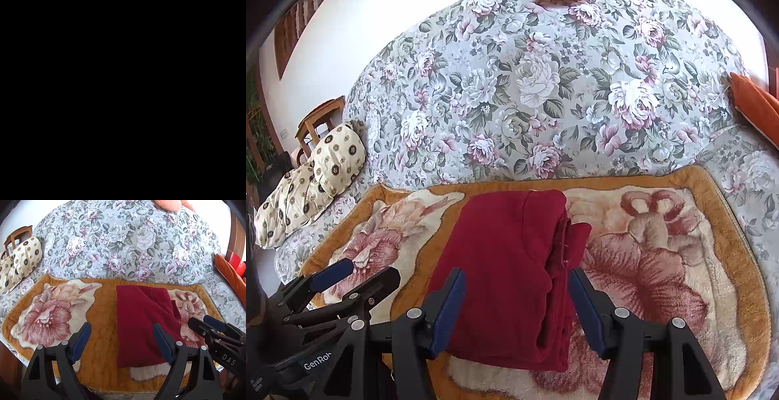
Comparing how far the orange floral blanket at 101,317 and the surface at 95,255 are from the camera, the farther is the surface at 95,255.
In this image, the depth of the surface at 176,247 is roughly 40.4 cm.
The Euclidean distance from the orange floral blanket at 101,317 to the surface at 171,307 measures 21.6 cm.
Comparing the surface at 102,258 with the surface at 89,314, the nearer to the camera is the surface at 89,314.
